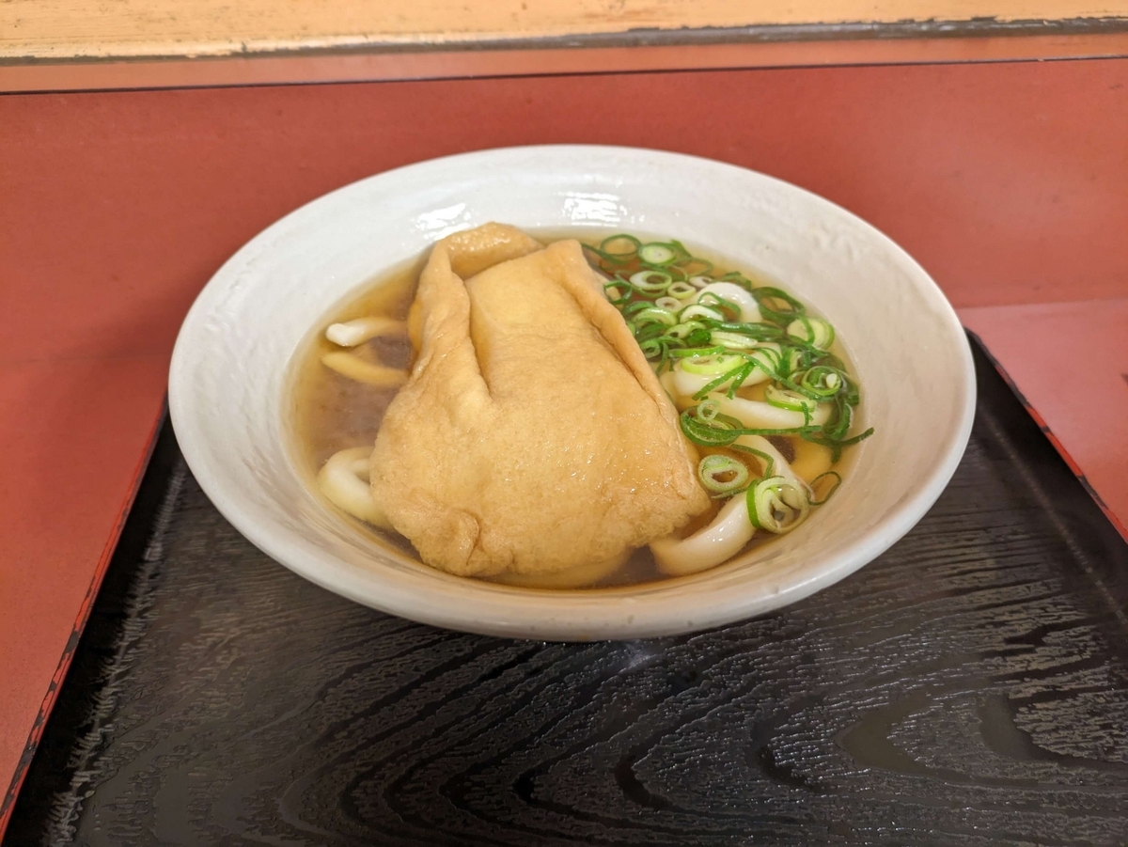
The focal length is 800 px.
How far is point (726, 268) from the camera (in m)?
0.277
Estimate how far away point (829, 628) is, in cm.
20.0
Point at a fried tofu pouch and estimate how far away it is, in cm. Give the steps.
Pixel: (525, 416)
Edges: (468, 230), (573, 565)
Apparent size = √((573 − 468)² + (565 − 230)²) = 351 px
Real size ≈ 8.9 cm
Depth = focal length × real size / apparent size = 800 × 8.9 / 351 = 20.3 cm
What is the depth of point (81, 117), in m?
0.255
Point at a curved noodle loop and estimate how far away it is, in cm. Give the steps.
Pixel: (351, 485)
Edges: (334, 453), (380, 528)
Apparent size = √((380 − 334)² + (528 − 453)²) = 88 px
Real size ≈ 2.3 cm
Depth = focal length × real size / apparent size = 800 × 2.3 / 88 = 20.9 cm
